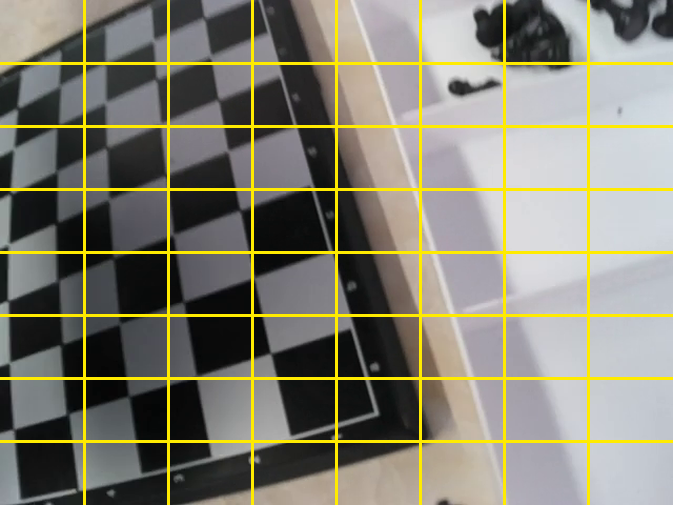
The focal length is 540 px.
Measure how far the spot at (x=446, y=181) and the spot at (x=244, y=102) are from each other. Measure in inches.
4
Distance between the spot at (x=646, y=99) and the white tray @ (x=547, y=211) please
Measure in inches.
3
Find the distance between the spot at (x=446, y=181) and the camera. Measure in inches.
9
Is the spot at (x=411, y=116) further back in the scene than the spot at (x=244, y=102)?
No
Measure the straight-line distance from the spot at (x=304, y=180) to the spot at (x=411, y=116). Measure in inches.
2
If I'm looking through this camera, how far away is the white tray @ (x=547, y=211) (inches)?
8
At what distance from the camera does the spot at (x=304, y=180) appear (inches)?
9
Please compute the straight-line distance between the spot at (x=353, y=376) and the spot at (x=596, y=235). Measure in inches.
4
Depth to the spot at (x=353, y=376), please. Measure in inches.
7
